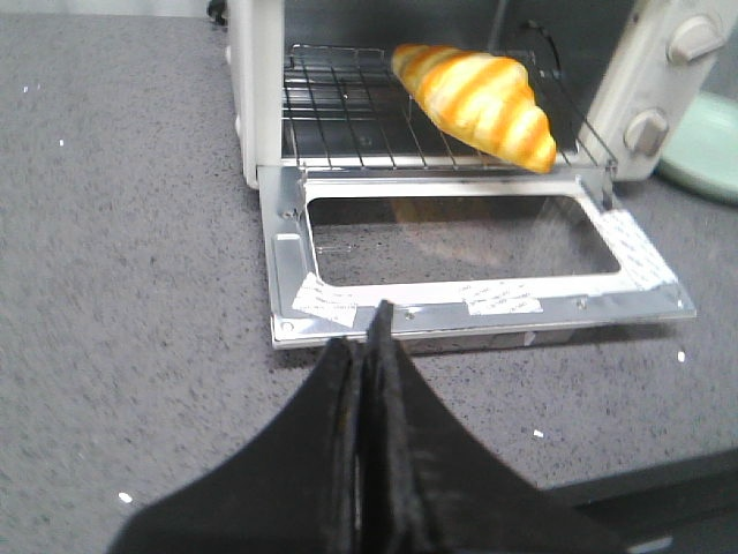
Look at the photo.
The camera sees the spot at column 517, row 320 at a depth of 35.4 centimetres.
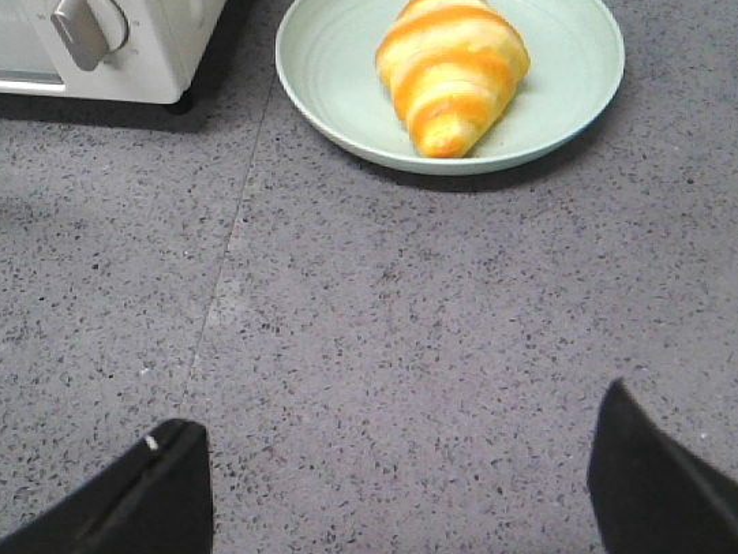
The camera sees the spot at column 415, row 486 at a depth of 26.7 centimetres.
